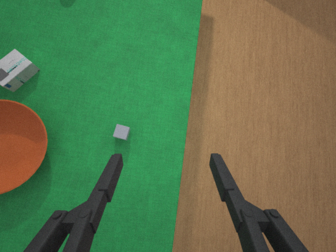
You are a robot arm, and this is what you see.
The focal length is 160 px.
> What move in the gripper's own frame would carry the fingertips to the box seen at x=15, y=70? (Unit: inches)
12.5 to the left, 1.5 up, 9.6 forward
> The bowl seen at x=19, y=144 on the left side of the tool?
yes
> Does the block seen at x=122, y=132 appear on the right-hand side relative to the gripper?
no
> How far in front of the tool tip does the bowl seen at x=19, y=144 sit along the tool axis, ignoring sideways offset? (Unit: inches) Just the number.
6.7
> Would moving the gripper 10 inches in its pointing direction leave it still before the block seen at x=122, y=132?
no
